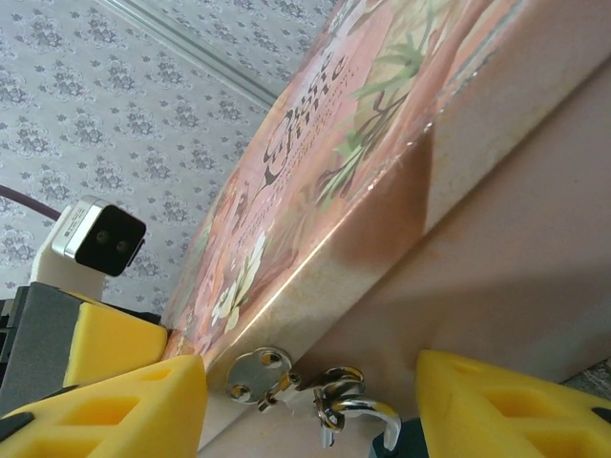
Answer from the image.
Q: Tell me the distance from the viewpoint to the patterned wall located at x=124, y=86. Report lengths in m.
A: Roughly 0.683 meters
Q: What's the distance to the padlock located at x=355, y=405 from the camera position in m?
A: Roughly 0.092 meters
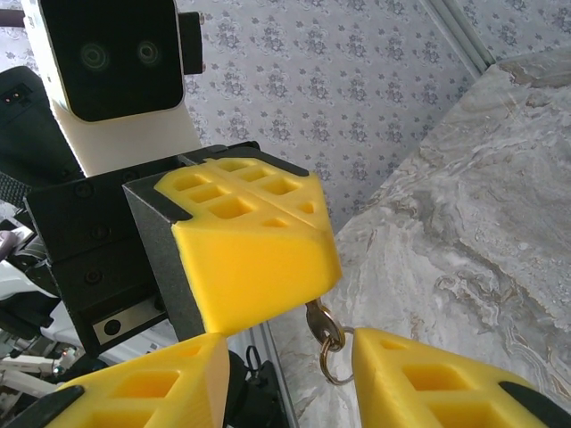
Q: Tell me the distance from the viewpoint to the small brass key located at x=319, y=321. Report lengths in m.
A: Roughly 0.097 meters
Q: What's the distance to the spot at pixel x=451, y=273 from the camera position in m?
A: Roughly 0.449 meters
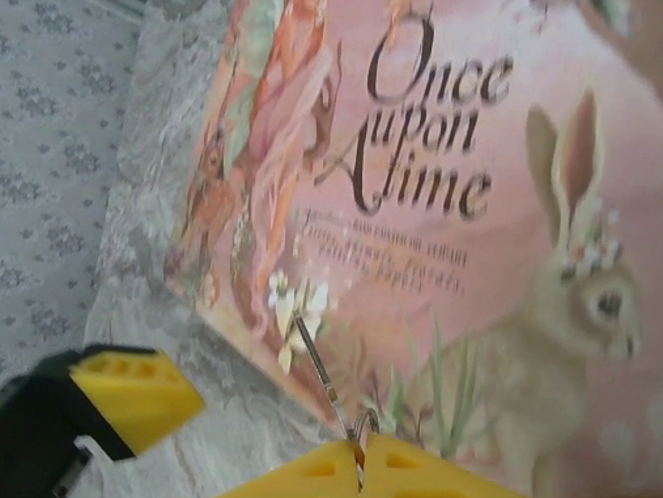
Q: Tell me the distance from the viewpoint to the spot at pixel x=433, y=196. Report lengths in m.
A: Roughly 0.133 meters
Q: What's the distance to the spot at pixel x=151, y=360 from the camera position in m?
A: Roughly 0.251 meters
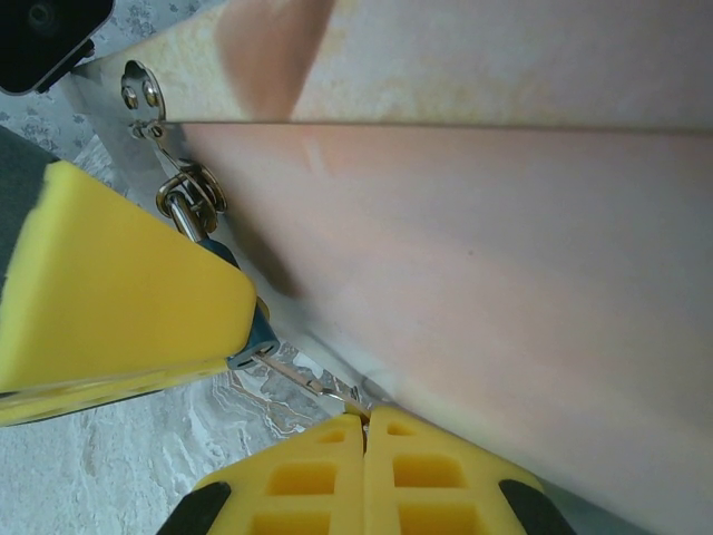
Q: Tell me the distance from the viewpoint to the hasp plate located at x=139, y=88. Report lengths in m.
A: Roughly 0.089 meters
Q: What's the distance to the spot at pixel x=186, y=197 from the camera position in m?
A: Roughly 0.093 meters
